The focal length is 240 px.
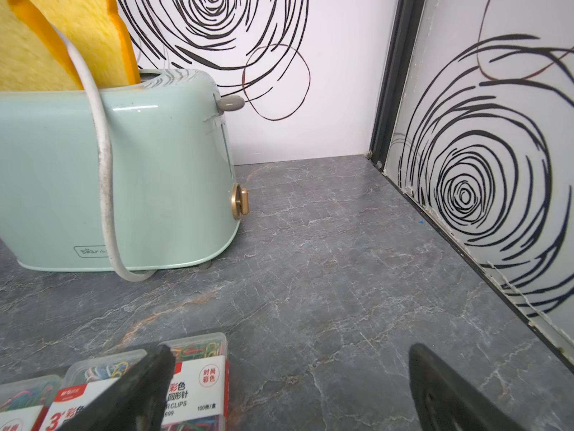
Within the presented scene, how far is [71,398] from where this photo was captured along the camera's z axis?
0.153 m

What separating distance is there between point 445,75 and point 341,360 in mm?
392

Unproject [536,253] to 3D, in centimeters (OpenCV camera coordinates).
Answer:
(26.2, 3.7, 24.8)

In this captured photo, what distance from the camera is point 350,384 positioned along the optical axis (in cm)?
17.7

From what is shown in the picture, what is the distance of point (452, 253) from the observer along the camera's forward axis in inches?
10.81

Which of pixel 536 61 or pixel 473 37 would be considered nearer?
pixel 536 61

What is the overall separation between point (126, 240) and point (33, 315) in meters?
0.111

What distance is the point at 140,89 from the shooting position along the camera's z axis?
0.168 meters

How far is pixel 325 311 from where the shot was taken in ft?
0.734

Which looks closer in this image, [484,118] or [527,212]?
[527,212]

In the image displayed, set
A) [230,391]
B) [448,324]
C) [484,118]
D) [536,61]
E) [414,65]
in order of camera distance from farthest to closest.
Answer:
[414,65], [484,118], [536,61], [448,324], [230,391]

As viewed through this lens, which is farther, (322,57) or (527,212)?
(322,57)

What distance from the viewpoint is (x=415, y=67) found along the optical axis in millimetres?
409

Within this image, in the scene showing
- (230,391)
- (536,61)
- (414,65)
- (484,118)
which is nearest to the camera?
(230,391)

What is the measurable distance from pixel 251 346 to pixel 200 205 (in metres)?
0.120

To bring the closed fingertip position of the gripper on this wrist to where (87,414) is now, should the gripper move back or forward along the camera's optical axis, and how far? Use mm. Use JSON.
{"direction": "back", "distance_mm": 33}

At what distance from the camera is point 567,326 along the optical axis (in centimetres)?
22.5

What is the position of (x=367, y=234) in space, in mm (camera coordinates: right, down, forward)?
(103, 22, 305)

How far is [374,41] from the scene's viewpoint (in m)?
0.428

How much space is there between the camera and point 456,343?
19.8cm

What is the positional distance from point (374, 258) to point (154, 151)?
9.28 inches

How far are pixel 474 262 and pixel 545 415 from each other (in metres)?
0.192

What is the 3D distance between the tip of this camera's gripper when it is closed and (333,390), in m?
0.108

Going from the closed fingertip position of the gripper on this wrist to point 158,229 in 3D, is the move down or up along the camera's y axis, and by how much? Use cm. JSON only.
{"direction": "up", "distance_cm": 3.9}

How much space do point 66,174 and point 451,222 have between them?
45.4 cm

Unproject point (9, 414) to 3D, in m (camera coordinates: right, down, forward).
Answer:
(-0.167, 0.112, 0.148)

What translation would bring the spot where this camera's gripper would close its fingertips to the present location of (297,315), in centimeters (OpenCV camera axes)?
(0.7, 3.5, 12.5)
